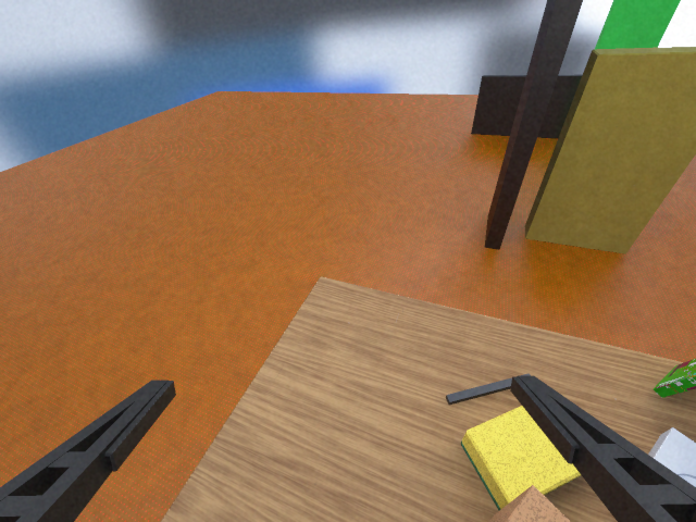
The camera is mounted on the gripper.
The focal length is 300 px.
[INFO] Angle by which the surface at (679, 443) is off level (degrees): 0°
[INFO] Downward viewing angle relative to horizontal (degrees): 41°
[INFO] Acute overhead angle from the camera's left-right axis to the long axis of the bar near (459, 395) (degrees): 12°
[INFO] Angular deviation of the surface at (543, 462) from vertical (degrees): 90°
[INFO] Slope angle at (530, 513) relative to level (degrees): 0°
